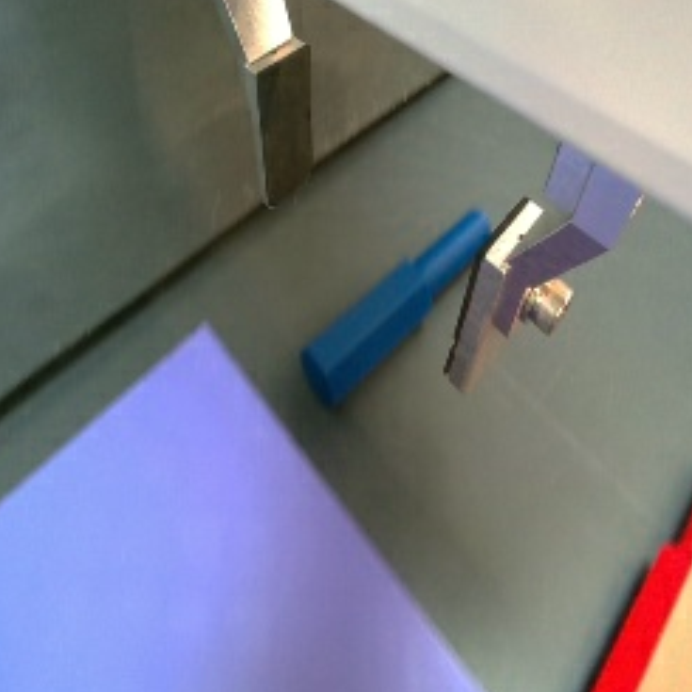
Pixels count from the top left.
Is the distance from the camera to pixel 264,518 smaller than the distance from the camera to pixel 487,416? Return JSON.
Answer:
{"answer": true}
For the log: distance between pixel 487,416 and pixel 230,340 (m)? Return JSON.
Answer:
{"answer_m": 0.110}
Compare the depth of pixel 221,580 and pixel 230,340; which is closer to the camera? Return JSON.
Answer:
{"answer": "pixel 221,580"}
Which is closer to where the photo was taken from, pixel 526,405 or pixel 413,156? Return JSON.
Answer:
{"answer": "pixel 526,405"}
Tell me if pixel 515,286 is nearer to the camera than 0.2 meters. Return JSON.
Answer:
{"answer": true}
